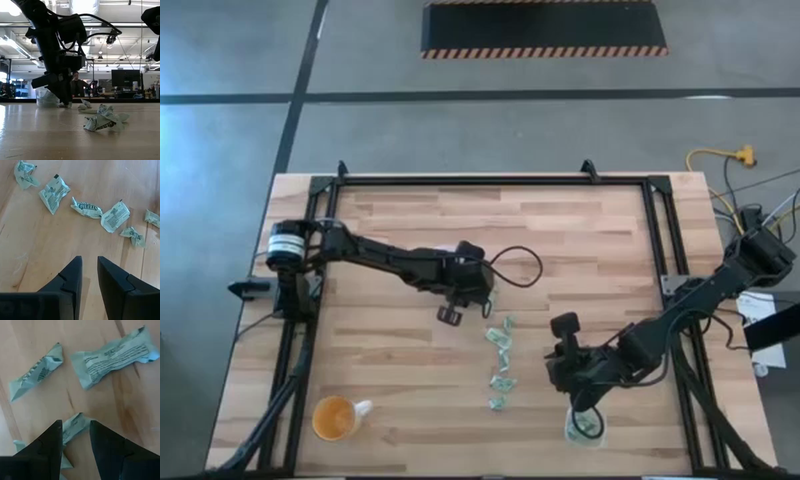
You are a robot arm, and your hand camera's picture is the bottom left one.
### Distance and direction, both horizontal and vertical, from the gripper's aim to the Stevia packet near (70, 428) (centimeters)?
Left by 0.4 cm, then down by 0.6 cm

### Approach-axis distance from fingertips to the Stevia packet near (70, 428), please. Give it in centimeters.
About 0.8 cm

